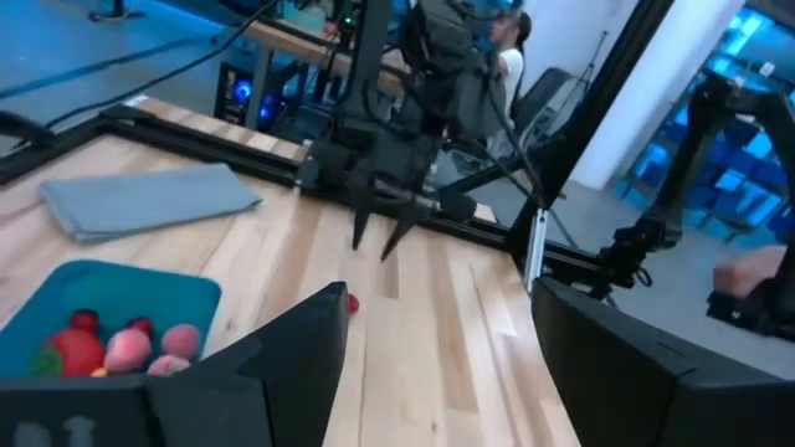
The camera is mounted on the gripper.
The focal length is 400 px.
### My fingers vs the red berry located at <83, 320>: how far apart, left to right? [inches] Leave out the unit. Positive means left.
+11.1

### how far away is the red berry located at <83, 320> from the camera in this shot
[inches] Leave out the unit.
13.4

